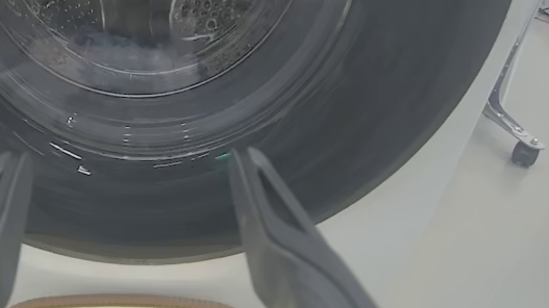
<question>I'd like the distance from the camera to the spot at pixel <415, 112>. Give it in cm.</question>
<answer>around 39.0 centimeters</answer>
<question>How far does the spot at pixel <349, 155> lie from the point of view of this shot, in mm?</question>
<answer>around 407 millimeters</answer>
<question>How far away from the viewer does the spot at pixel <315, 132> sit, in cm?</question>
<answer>around 40.7 centimeters</answer>
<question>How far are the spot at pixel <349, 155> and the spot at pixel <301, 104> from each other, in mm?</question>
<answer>around 50 millimeters</answer>
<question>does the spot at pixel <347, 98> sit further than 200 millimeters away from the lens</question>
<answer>yes</answer>
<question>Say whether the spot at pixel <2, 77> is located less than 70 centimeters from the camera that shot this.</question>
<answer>yes</answer>
